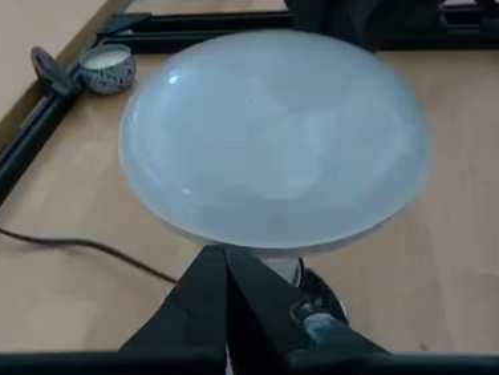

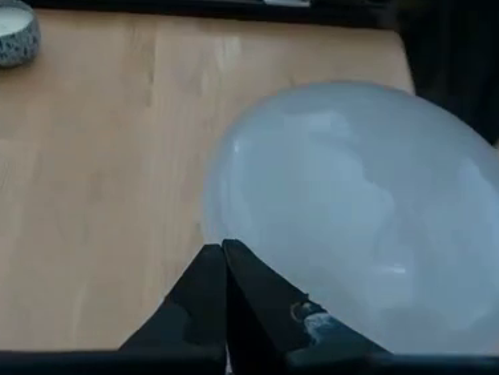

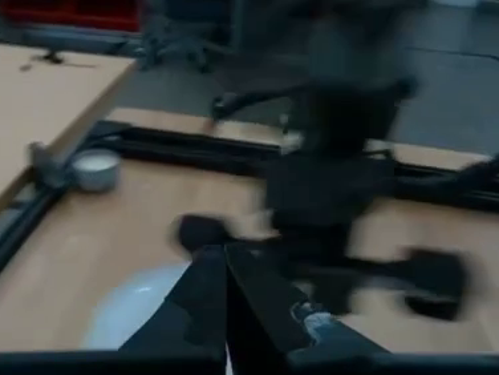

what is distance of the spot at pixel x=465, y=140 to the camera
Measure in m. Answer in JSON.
{"estimate_m": 2.748}
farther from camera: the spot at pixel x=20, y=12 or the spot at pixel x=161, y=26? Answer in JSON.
{"estimate": "spot at pixel x=161, y=26"}
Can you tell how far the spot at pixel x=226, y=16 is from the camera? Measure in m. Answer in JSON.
{"estimate_m": 3.199}
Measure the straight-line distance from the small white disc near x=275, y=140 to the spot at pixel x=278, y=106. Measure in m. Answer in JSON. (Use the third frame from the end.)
{"estimate_m": 0.013}
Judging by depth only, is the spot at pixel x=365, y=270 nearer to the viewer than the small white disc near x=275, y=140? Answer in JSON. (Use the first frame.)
{"estimate": false}
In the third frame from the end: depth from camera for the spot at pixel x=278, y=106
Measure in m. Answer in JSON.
{"estimate_m": 0.142}
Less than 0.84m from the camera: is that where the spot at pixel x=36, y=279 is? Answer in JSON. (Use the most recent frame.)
{"estimate": true}
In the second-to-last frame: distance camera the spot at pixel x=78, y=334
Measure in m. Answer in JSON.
{"estimate_m": 0.239}
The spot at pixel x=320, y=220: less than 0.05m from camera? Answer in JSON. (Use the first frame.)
{"estimate": false}
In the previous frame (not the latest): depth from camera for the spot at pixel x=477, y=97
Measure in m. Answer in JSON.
{"estimate_m": 0.170}
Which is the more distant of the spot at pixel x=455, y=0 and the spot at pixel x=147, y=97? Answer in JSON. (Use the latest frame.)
{"estimate": "spot at pixel x=455, y=0"}
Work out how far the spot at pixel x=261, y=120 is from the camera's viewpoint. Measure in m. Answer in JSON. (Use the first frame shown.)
{"estimate_m": 0.139}
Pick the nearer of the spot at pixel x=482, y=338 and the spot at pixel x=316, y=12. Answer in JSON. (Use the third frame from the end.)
{"estimate": "spot at pixel x=316, y=12"}
